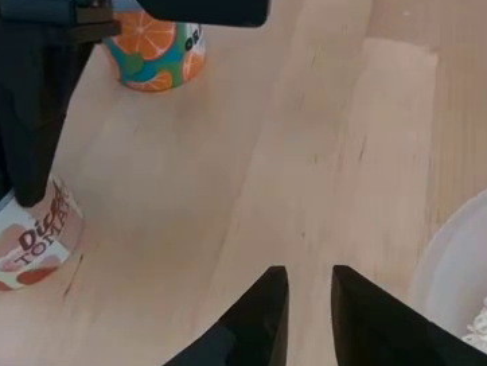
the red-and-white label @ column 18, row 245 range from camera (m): 0.184
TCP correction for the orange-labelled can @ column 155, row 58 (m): 0.074 left, 0.050 up
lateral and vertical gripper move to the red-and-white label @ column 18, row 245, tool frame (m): 0.116 left, 0.023 down
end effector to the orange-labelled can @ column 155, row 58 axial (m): 0.166
